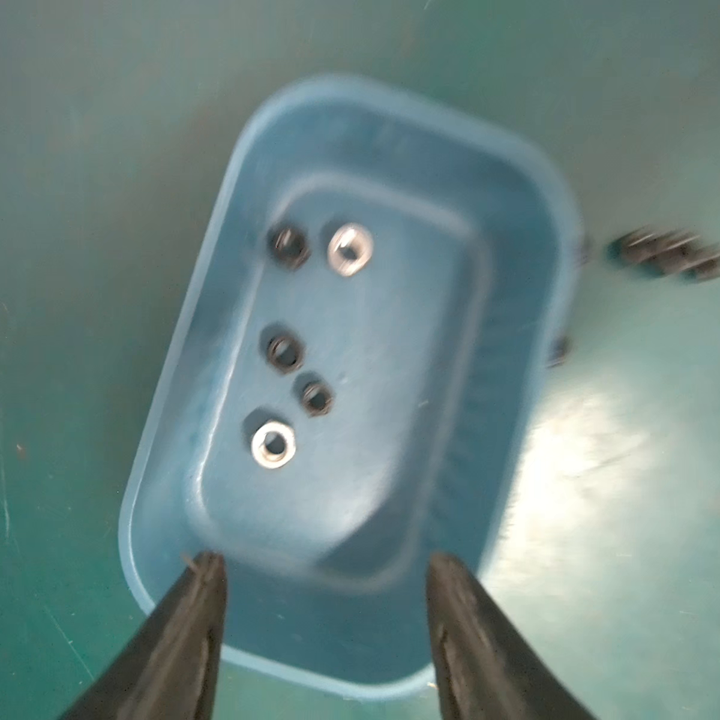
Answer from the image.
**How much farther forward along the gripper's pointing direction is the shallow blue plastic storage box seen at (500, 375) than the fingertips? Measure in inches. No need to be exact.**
Around 5 inches forward.

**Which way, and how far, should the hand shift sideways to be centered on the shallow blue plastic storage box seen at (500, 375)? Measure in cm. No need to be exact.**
Close to 9 centimetres to the right.

